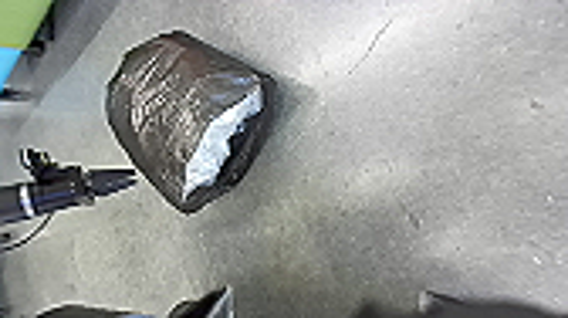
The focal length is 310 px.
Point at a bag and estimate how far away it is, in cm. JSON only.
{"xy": [180, 109], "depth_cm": 50.0}
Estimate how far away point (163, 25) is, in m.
0.80
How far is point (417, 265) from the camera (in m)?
0.48
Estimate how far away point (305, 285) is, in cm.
60.5
